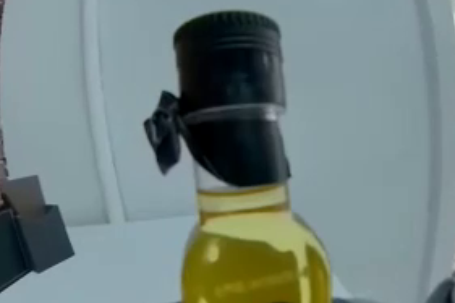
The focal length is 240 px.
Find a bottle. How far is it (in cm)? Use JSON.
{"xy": [256, 268], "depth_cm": 8.5}
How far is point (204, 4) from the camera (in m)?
0.500
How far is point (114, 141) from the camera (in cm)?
56.2
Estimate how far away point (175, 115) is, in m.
0.091
